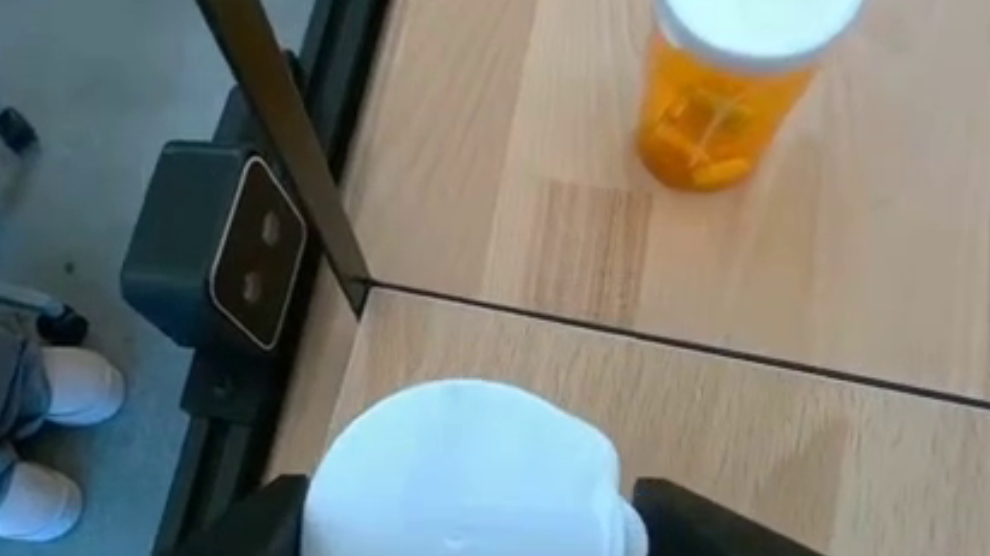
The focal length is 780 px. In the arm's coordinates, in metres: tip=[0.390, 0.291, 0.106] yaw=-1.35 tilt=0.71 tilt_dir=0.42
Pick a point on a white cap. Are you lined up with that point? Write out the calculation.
White cap: at (755, 13)
Spot straight below the gripper: (480, 522)
Error right in the image ≈ 0.063 m
Error up in the image ≈ 0.119 m
Image right, in the arm's axes = (cos(yaw), sin(yaw)) = (cos(-1.35), sin(-1.35)) = (0.219, -0.976)
Image up, in the arm's axes = (-sin(yaw), cos(yaw)) = (0.976, 0.219)
Move = error right · image right + error up · image up = 0.063 · (0.219, -0.976) + 0.119 · (0.976, 0.219) = (0.130, -0.035) m
New position = tip + move = (0.390, 0.291) + (0.130, -0.035) = (0.520, 0.256) m
Length of the move = √(0.130² + (-0.035)²) = 0.135 m
Lined up (within 0.02 m)? 0.135 ≥ 0.02, so no
